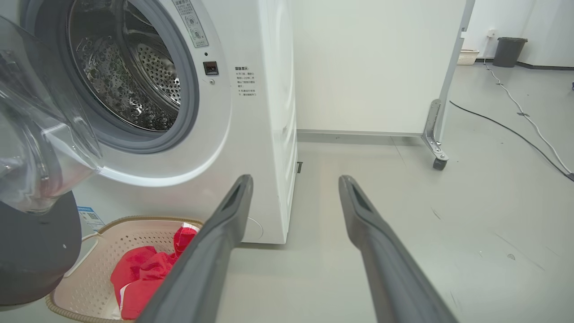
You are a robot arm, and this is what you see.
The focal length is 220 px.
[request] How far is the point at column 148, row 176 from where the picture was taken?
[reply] 19.3 in.
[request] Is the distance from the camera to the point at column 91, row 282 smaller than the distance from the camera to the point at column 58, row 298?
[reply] No.
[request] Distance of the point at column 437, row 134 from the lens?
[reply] 36.7 in.
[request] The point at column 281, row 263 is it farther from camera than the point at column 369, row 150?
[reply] No.
